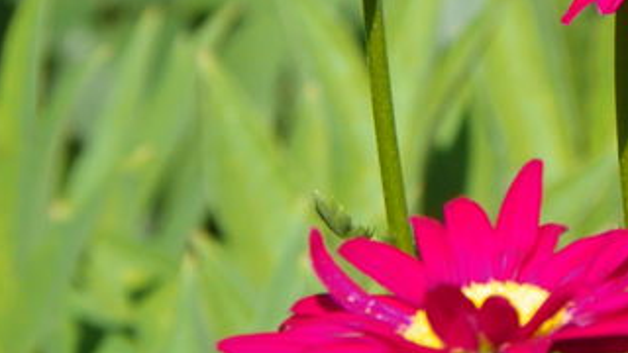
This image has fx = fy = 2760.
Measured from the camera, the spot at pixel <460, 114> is 70.8 centimetres away.
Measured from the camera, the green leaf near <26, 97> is 65.9 centimetres away.
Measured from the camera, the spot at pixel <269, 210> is 66.0 centimetres away.
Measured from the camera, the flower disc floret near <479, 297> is 38.7 centimetres away.
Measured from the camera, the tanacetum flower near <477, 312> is 35.6 centimetres away.
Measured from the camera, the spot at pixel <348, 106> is 68.4 centimetres away.
